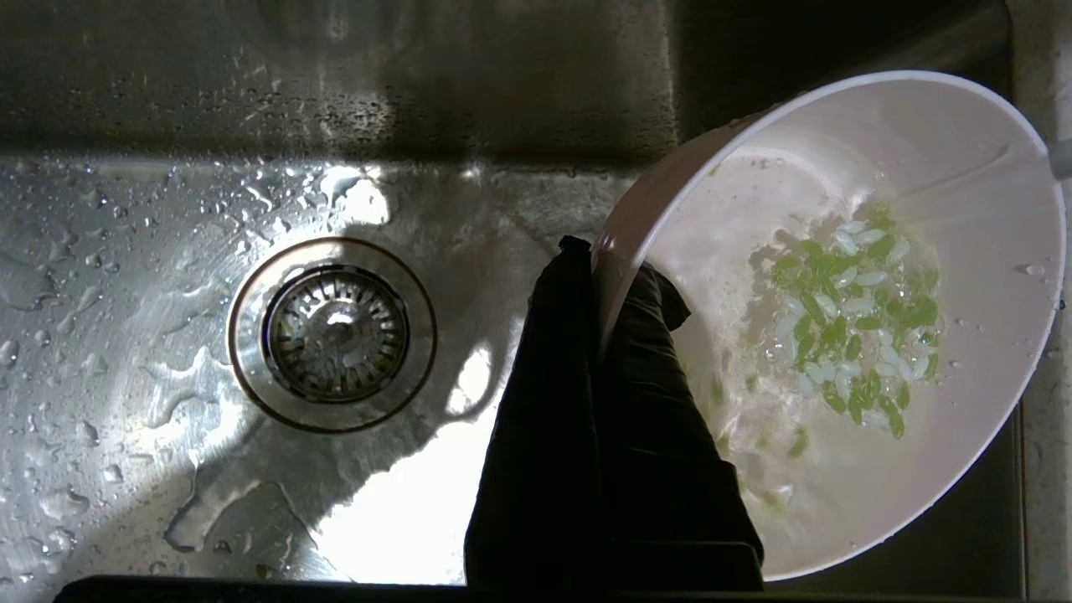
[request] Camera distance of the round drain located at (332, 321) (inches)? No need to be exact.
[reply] 13
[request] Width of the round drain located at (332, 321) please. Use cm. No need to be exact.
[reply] 12
